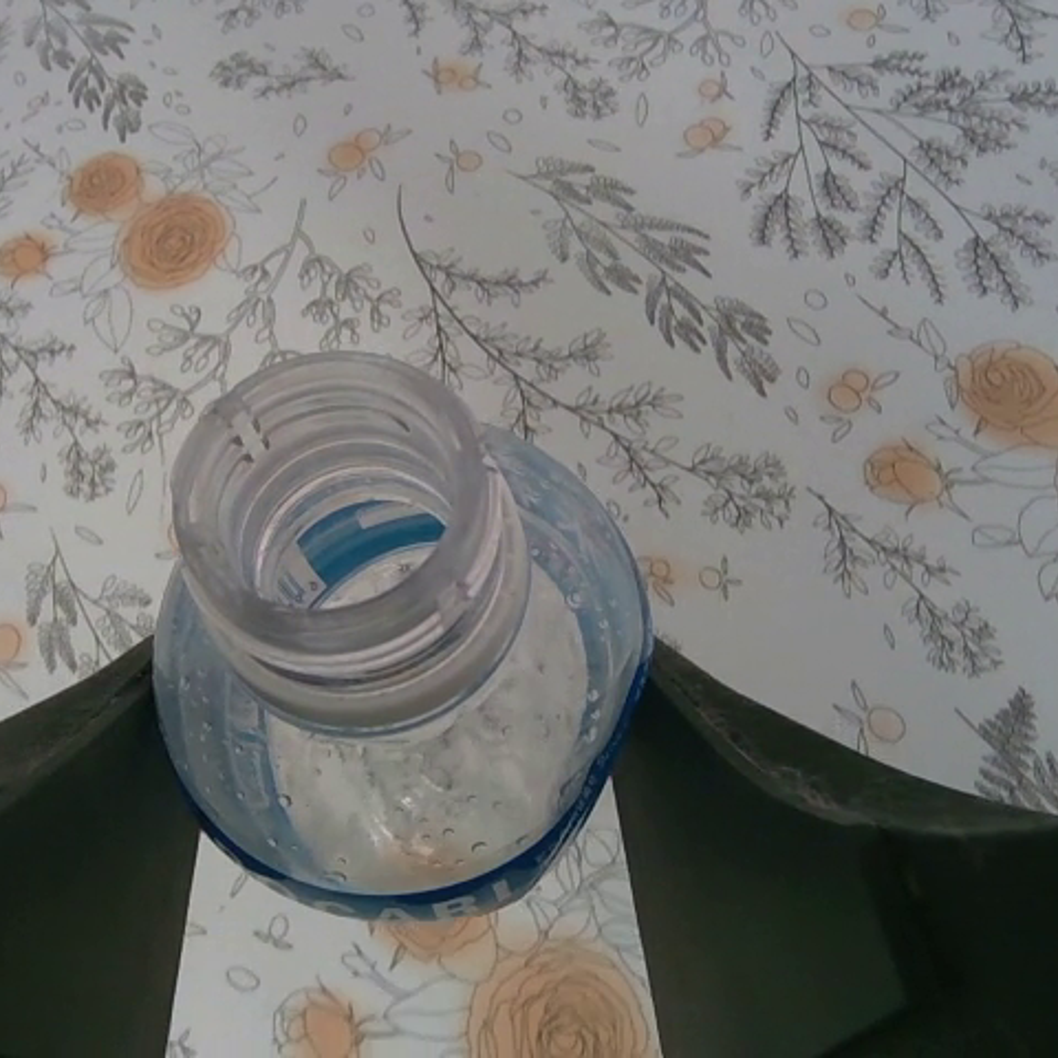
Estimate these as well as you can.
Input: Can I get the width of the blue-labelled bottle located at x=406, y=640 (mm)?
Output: 68 mm.
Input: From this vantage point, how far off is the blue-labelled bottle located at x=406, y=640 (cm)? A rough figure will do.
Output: 9 cm.
